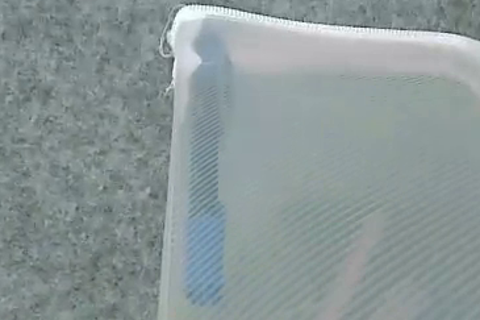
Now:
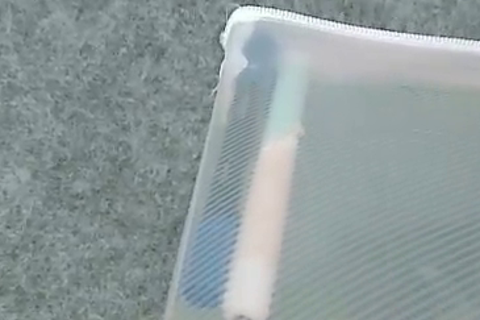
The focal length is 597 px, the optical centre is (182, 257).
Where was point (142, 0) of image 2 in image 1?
[18, 46]
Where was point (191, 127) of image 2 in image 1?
[92, 160]
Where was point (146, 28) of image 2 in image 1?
[28, 72]
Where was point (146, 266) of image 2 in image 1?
[73, 307]
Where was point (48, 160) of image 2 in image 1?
out of view
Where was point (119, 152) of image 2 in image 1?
[23, 198]
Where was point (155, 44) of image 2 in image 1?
[40, 85]
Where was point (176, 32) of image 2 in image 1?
[59, 70]
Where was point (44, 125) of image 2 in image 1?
out of view
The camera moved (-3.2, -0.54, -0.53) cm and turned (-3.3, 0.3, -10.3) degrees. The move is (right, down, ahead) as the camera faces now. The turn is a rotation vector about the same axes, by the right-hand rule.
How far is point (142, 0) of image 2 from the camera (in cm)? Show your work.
In image 1: (18, 46)
Lens distortion: small
Without the rotation = (18, 46) rotated by (3.3, -0.3, 10.3) degrees = (55, -21)
Disparity in x = 55 − 142 = -87 px
Pixels from centre = 55 − 182 = -127 px
Depth = (focal length × move right − pixels from centre × move ahead) ÷ disparity = (597 × (-3.2) − (-127) × (-0.53)) ÷ (-87) = (-1910.4 − 67.31) ÷ (-87) = -1977.71 ÷ (-87) = 22.7 cm
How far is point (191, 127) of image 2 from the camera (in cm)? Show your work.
In image 1: (92, 160)
Lens distortion: small
Without the rotation = (92, 160) rotated by (3.3, -0.3, 10.3) degrees = (110, 109)
Disparity in x = 110 − 191 = -81 px
Pixels from centre = 110 − 182 = -72 px
Depth = (focal length × move right − pixels from centre × move ahead) ÷ disparity = (597 × (-3.2) − (-72) × (-0.53)) ÷ (-81) = (-1910.4 − 38.16) ÷ (-81) = -1948.56 ÷ (-81) = 24.1 cm
